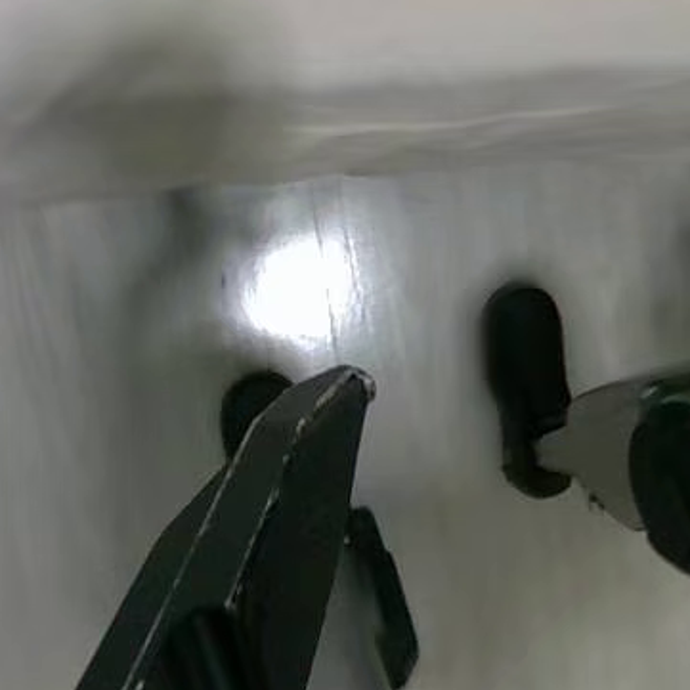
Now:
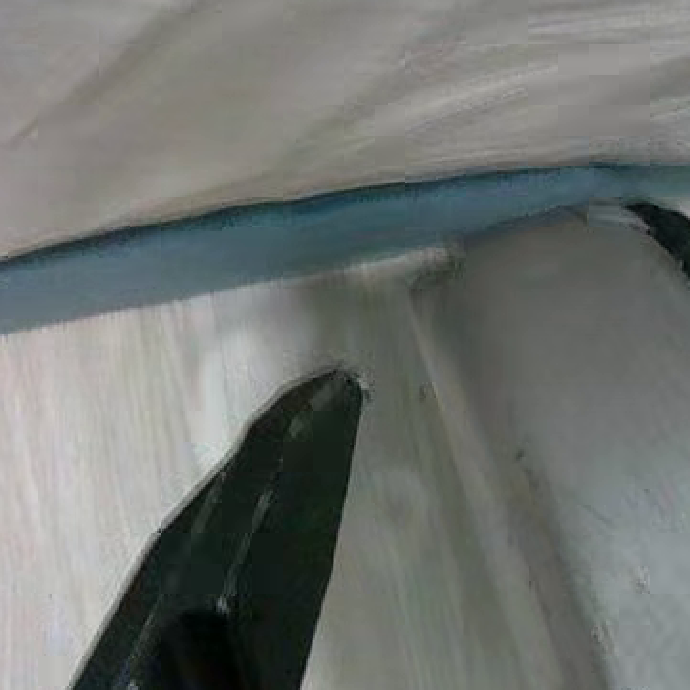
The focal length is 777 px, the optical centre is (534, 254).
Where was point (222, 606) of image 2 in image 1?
on the gripper
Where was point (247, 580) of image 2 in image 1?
on the gripper
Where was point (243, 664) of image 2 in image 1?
on the gripper
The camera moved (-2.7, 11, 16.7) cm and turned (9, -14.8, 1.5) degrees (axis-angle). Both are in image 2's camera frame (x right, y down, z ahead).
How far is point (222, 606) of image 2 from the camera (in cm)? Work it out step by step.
Same point in image 1: it moves with the camera, so can't triangulate
Estimated depth ~ 6.8 cm
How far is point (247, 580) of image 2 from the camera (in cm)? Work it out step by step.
Same point in image 1: it moves with the camera, so can't triangulate
Estimated depth ~ 7.2 cm
